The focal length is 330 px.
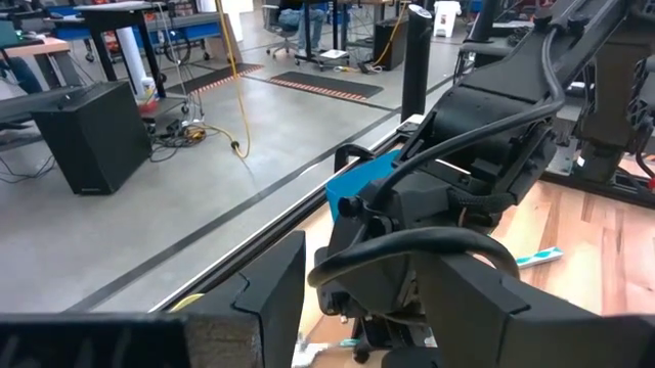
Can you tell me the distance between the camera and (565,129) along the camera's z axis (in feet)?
2.187

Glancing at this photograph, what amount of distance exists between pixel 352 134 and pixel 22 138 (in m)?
2.378

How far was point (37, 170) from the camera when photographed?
2.323 metres

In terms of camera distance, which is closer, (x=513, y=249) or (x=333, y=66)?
(x=513, y=249)

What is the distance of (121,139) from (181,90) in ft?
5.011

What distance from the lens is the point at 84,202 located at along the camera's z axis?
6.674ft

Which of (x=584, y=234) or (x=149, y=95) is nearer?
(x=584, y=234)

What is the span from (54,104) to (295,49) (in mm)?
3505

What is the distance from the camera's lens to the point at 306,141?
266.1 centimetres

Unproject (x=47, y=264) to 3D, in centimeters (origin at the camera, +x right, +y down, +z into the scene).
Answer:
(-139.1, 38.0, 161.3)

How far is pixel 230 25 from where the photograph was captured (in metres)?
4.483

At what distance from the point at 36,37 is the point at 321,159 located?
1990 millimetres

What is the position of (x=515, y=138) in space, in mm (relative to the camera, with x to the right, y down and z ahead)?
(112, -30, 200)

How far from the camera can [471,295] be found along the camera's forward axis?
0.233ft

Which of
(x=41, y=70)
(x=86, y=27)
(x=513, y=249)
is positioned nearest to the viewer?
(x=513, y=249)

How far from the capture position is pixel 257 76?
13.663 ft

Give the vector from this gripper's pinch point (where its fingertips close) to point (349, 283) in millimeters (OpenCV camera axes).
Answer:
(2, 40, 94)

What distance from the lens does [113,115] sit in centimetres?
208.0

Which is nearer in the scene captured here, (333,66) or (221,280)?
(221,280)

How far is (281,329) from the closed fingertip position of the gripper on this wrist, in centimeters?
4.3

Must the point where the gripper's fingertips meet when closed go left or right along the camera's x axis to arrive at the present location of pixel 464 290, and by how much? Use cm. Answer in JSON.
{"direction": "right", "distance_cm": 2.0}

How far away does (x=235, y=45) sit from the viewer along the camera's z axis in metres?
4.572

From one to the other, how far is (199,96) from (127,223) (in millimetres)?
2101

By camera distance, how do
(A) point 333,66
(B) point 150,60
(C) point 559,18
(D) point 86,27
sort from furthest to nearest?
1. (A) point 333,66
2. (B) point 150,60
3. (D) point 86,27
4. (C) point 559,18

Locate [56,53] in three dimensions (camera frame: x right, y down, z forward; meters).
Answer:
(-1.729, -0.844, 2.073)

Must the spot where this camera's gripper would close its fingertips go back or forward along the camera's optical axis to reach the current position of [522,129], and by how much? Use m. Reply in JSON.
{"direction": "forward", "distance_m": 0.090}

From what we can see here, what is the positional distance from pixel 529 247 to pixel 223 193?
1.885 meters
